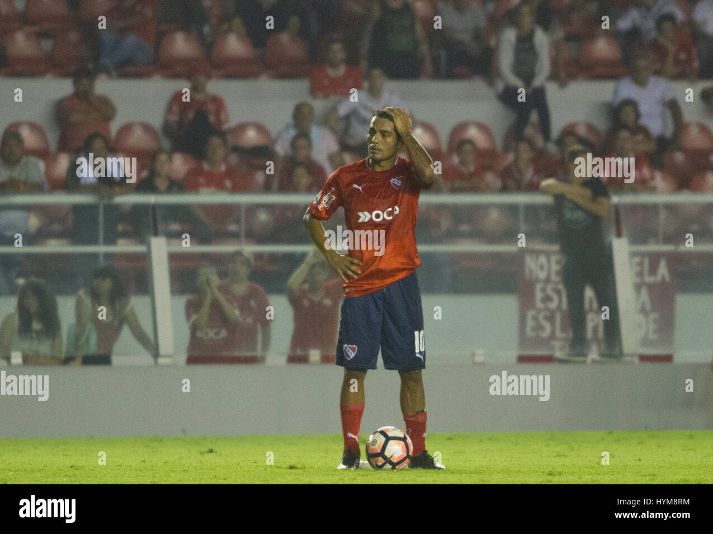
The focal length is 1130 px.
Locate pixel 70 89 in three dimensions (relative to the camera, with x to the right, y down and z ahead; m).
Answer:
(-3.08, -1.92, 12.13)

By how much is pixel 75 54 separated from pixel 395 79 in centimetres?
358

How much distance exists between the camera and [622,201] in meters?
8.32

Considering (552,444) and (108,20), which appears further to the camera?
(108,20)

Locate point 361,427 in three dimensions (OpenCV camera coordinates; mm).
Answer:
(36, 1148, 8078)

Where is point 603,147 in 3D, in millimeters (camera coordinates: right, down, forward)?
(2567, -1240, 11708)

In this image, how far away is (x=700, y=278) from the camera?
8.31 m

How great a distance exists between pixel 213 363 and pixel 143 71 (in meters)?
5.34

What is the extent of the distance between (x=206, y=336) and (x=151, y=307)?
432mm

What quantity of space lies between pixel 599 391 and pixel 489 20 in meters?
5.84

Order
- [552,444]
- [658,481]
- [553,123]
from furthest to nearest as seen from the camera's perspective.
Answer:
[553,123], [552,444], [658,481]

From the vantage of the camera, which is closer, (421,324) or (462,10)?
(421,324)

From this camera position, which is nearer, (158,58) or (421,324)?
(421,324)

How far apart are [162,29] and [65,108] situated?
1918 mm

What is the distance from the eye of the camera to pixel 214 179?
401 inches

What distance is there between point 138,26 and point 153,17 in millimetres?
239

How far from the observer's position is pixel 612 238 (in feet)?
27.2

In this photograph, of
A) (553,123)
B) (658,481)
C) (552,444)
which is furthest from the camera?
(553,123)

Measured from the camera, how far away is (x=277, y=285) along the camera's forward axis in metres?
7.98

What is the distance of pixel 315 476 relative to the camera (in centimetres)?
524

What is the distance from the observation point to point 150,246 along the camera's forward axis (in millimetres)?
7962

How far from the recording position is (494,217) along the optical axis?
8.13 m

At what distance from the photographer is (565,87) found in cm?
1254
